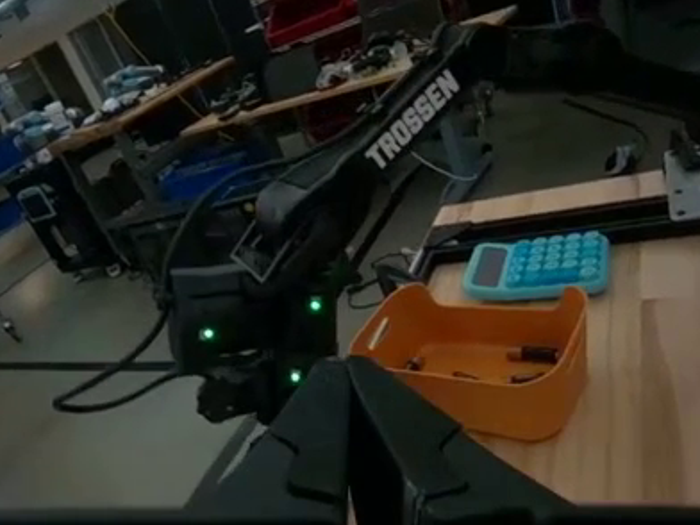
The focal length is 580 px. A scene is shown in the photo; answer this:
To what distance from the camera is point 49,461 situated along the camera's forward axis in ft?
7.30

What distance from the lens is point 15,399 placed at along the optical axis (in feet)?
9.20

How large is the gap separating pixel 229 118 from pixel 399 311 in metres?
2.69

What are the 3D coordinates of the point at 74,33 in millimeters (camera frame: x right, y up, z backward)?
(-2287, 1910, -4608)

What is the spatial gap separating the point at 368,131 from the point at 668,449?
1.092 feet

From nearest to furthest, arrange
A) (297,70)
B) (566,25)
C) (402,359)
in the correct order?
(566,25), (402,359), (297,70)

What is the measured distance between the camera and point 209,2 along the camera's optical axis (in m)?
3.83

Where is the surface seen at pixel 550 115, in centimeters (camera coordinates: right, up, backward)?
(112.7, 83.4, -345.6)

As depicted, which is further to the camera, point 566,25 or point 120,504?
point 120,504

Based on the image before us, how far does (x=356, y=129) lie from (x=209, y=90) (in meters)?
3.40

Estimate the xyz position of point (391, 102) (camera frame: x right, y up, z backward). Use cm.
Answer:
(3.0, 11.8, -44.0)

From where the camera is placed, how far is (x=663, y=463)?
45.5 cm

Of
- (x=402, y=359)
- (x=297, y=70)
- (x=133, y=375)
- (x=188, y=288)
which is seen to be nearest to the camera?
(x=188, y=288)

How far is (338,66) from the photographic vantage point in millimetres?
2745

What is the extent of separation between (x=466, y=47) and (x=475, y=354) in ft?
1.05

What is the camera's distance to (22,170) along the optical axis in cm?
353.7

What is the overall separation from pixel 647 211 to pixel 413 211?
224.7 centimetres

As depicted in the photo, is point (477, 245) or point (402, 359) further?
point (477, 245)

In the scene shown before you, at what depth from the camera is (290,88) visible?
9.548ft

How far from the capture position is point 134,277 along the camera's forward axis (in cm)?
370.8

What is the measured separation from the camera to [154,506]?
180.9 cm

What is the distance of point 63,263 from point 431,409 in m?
4.38

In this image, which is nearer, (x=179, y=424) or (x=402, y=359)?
(x=402, y=359)
